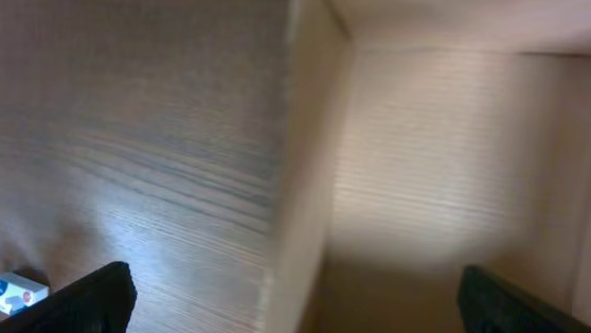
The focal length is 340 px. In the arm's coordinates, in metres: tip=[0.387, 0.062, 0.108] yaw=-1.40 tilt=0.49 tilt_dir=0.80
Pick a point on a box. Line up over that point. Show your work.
Box: pixel (19, 292)
Going straight down, the gripper lands at: (357, 204)
Gap right in the image ≈ -0.282 m
Gap up in the image ≈ -0.091 m
Image right, in the arm's axes = (cos(yaw), sin(yaw)) = (cos(-1.40), sin(-1.40)) = (0.170, -0.985)
Image up, in the arm's axes = (-sin(yaw), cos(yaw)) = (0.985, 0.170)
Move = gap right · image right + gap up · image up = -0.282 · (0.170, -0.985) + (-0.091) · (0.985, 0.170) = (-0.138, 0.262) m
New position = tip + move = (0.387, 0.062) + (-0.138, 0.262) = (0.249, 0.324) m
Distance to move = √((-0.138)² + 0.262²) = 0.296 m
Lined up to begin with (within 0.02 m)? 0.296 ≥ 0.02, so no
